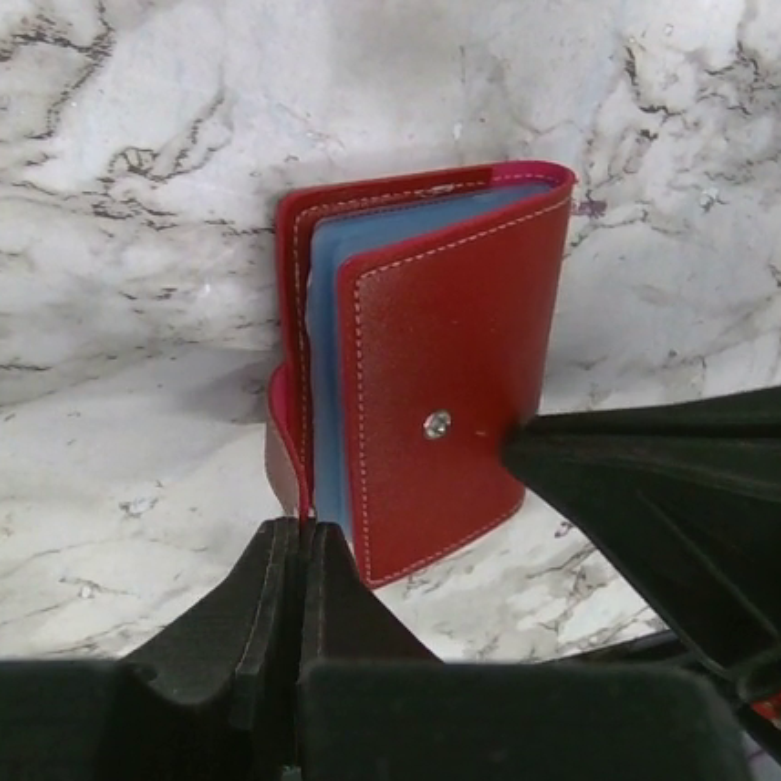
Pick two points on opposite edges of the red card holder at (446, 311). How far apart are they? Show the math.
Real span ≈ 10.9 cm
Edges: (407, 573), (426, 174)
Span in the image = √((426 − 407)² + (573 − 174)²) = 399 px
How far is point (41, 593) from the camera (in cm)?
19.3
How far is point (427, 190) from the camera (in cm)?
17.0
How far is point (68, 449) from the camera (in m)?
0.17
